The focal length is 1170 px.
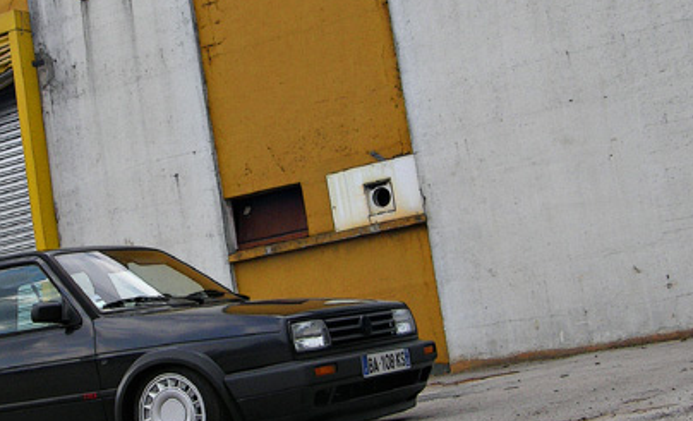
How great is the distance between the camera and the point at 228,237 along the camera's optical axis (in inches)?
549

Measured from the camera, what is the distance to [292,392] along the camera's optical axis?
6.33 m

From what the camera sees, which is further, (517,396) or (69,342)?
(517,396)

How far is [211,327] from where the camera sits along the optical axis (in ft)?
21.3

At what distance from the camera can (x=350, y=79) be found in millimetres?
13351

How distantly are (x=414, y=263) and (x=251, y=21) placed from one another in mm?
3490

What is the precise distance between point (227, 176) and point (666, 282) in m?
5.10

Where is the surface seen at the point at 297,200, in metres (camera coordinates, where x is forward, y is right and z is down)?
(13.80, -0.58, -0.12)

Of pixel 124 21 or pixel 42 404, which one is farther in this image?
pixel 124 21

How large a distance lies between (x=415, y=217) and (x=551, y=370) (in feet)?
9.37

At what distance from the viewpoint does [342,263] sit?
13.4 m

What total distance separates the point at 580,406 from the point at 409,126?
6553 mm

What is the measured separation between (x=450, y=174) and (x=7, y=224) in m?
6.45

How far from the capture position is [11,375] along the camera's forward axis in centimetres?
687

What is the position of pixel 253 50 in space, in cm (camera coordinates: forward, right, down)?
(1387, -111, -190)

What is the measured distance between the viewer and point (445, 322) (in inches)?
509

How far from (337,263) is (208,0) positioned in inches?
142

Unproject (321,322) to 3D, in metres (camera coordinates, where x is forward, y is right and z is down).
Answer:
(6.58, -0.14, 0.62)

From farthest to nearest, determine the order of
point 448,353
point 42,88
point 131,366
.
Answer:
1. point 42,88
2. point 448,353
3. point 131,366

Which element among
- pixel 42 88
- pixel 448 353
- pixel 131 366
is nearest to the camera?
pixel 131 366

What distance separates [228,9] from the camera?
14040 mm

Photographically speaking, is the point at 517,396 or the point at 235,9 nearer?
the point at 517,396

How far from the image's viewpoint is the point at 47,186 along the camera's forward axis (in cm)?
1523
